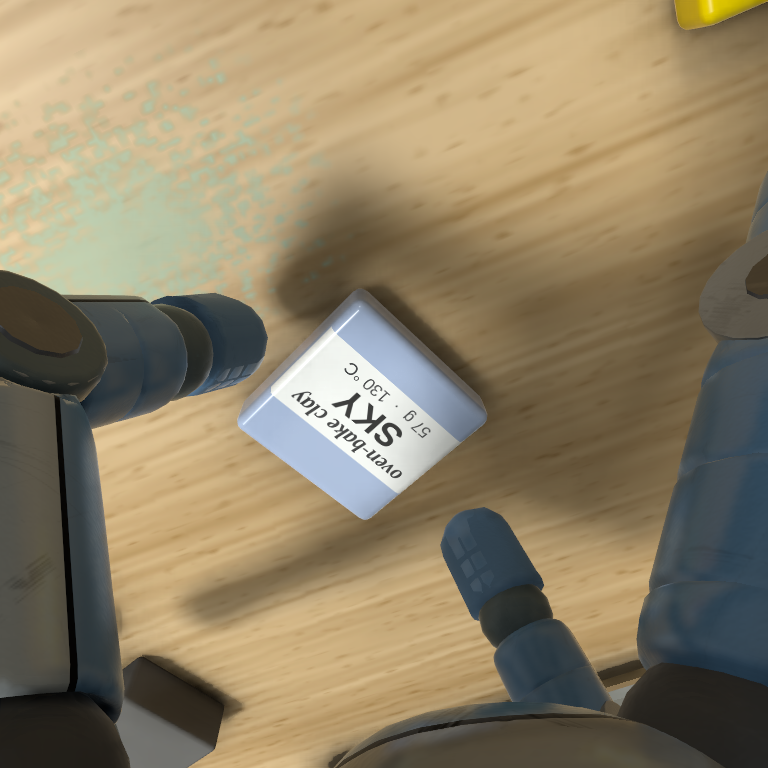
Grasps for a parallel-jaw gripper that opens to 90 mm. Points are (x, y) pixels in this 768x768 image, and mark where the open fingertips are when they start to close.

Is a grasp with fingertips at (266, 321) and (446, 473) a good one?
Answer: Yes

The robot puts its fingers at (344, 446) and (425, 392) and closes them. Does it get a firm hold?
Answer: No

